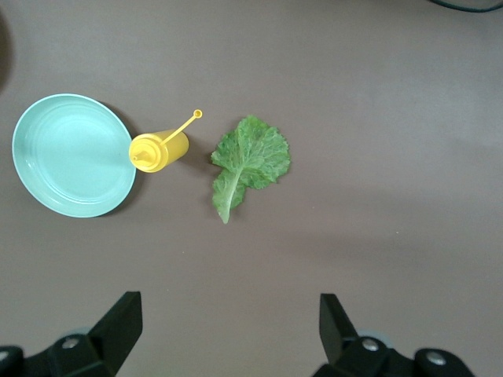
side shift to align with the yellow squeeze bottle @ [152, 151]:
left by 10.4 cm
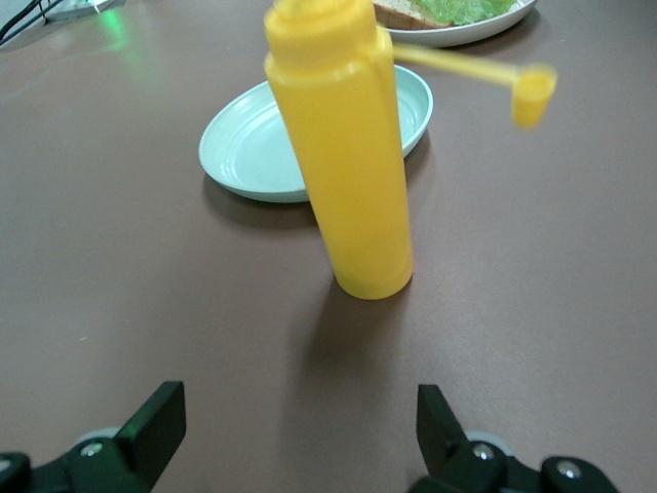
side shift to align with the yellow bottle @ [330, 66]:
right by 1.0 cm
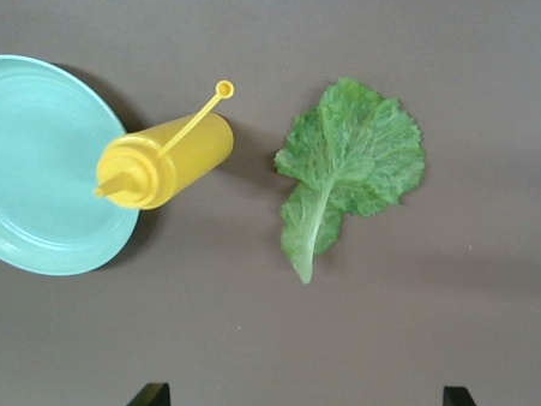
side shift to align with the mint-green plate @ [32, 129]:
left by 26.6 cm
